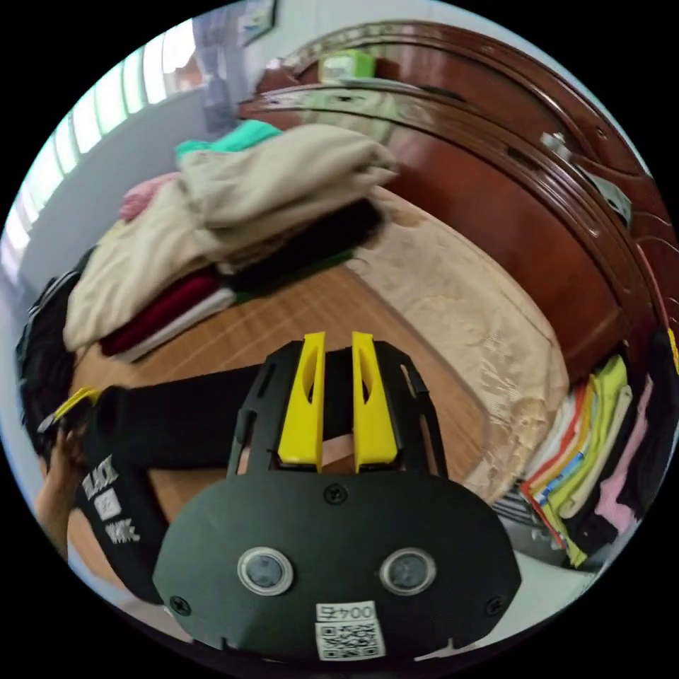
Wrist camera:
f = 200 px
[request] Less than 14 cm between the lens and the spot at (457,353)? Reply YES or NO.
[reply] NO
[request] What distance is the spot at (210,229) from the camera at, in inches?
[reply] About 6.3 in from the camera.
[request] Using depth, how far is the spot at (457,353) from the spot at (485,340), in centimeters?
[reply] About 5.2 cm, straight-line.
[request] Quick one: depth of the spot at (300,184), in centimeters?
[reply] 16.2 cm or so.
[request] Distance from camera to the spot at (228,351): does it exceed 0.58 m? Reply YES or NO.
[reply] NO
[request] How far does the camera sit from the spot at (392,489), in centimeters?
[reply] Estimated at 4.5 cm.
